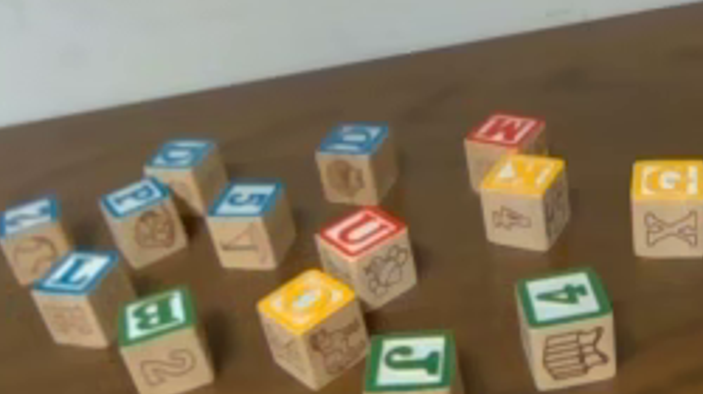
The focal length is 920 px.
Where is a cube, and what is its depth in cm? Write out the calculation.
Position in the image: (563, 299)
Opposite edges: (557, 273), (576, 384)
Apparent span = √((576 − 557)² + (384 − 273)²) = 113 px
Actual span ≈ 4.1 cm
Depth = focal length × actual span / apparent span = 920 × 4.1 / 113 = 33.4 cm
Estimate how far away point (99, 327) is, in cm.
39.7
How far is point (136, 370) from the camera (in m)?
0.360
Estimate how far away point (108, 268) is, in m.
0.402
